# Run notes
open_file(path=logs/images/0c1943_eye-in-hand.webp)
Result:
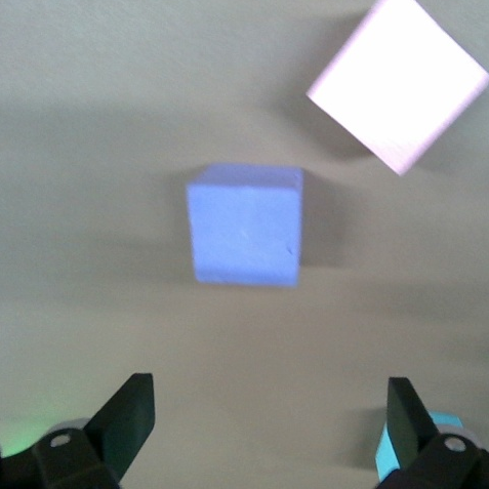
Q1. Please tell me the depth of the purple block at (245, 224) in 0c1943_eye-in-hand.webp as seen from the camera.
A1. ~8.6 in

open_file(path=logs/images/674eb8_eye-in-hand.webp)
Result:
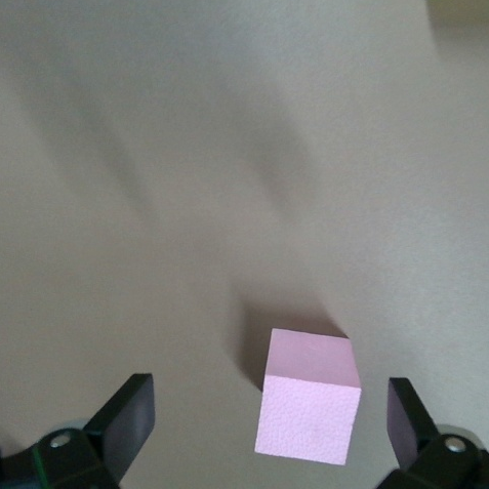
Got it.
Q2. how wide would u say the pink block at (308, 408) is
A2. ~2.3 in

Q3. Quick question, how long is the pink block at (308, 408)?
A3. ~3.3 in

